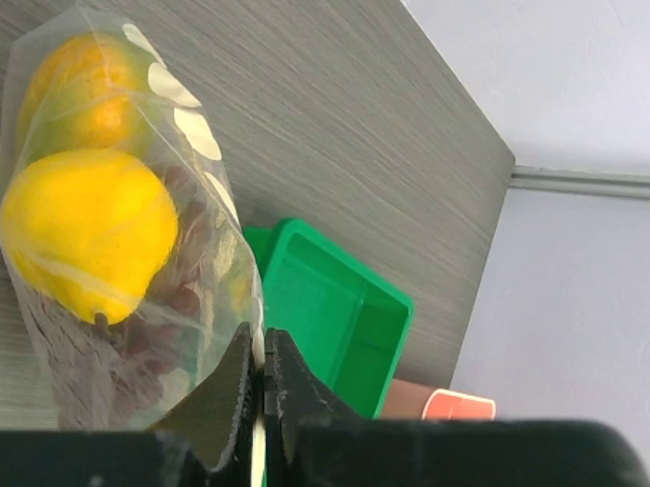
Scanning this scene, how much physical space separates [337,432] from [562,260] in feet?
3.091

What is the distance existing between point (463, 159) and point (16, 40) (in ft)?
1.991

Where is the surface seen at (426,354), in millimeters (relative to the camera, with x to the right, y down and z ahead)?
(144, 160, 810)

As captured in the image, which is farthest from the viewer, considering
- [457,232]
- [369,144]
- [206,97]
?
[457,232]

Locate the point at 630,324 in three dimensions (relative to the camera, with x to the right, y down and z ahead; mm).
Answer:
(432, 116, 824)

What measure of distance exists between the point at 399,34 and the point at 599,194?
0.460 meters

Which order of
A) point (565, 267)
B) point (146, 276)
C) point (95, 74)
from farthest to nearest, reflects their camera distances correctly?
point (565, 267) > point (95, 74) > point (146, 276)

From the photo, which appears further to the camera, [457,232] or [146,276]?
[457,232]

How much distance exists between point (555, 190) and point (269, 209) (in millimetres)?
604

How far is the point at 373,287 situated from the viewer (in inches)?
22.57

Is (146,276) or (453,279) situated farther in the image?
(453,279)

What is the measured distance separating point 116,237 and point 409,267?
541mm

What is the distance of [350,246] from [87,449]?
590mm

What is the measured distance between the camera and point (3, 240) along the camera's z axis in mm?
231

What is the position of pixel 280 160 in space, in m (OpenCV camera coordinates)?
(-0.041, -0.075, 0.514)

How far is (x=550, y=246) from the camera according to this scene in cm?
91.8

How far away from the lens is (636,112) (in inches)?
28.05

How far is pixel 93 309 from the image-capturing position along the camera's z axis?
223 millimetres

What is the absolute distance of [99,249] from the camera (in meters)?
0.222

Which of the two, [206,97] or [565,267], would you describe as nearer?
[206,97]

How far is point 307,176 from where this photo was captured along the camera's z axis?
546 mm

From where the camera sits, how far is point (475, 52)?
684 mm

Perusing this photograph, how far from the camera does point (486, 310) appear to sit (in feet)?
3.085
